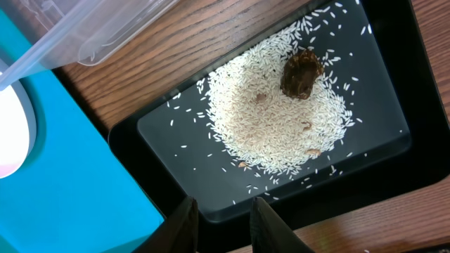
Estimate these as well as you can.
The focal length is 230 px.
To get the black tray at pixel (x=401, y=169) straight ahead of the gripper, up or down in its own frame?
Down
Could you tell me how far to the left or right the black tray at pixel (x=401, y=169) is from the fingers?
17.4 centimeters right
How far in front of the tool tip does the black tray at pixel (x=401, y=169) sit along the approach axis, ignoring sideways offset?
Approx. 11.3 centimeters
